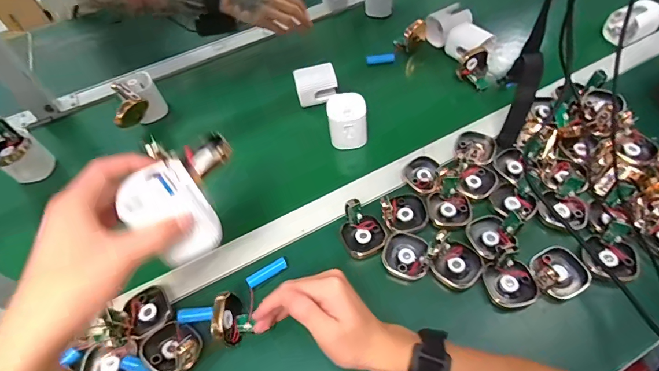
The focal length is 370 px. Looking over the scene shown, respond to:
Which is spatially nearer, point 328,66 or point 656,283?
point 656,283

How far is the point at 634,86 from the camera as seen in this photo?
561 millimetres

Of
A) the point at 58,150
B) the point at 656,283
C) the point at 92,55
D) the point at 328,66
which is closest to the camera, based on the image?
the point at 656,283

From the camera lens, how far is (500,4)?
34.86 inches

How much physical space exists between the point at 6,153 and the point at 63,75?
1.255ft

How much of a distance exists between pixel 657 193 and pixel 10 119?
96.9 centimetres

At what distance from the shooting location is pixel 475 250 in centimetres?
43.7

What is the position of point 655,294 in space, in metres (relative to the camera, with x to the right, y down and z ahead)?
(0.347, 0.116, 0.386)

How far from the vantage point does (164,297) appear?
43.9 centimetres

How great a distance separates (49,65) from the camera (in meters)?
0.810

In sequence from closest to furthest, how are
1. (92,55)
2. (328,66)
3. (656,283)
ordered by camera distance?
1. (656,283)
2. (328,66)
3. (92,55)

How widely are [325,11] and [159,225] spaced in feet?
2.265

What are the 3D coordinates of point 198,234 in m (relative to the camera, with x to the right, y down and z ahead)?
(-0.108, 0.040, 0.311)

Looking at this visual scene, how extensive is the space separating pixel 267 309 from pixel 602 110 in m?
0.518

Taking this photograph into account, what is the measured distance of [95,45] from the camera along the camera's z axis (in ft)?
2.818

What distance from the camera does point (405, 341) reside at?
34.0 centimetres

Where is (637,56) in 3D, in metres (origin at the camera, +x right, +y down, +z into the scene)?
(0.625, -0.262, 0.736)

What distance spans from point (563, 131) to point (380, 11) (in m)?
0.450

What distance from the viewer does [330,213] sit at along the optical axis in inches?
19.68

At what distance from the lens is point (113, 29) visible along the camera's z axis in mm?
867

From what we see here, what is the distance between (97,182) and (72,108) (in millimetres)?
535

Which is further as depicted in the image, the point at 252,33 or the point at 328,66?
the point at 252,33

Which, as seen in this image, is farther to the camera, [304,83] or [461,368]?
[304,83]
